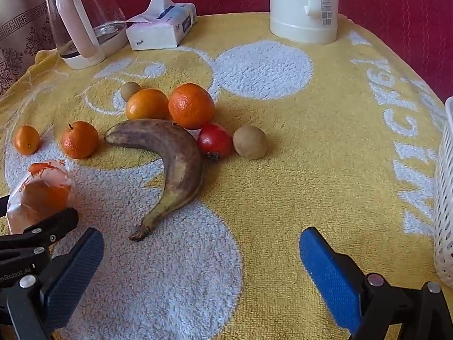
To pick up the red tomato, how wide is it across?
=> 29mm.
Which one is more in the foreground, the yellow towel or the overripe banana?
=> The yellow towel.
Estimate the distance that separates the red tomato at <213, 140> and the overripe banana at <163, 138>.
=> 41mm.
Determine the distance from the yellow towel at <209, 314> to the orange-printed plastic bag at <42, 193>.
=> 153mm.
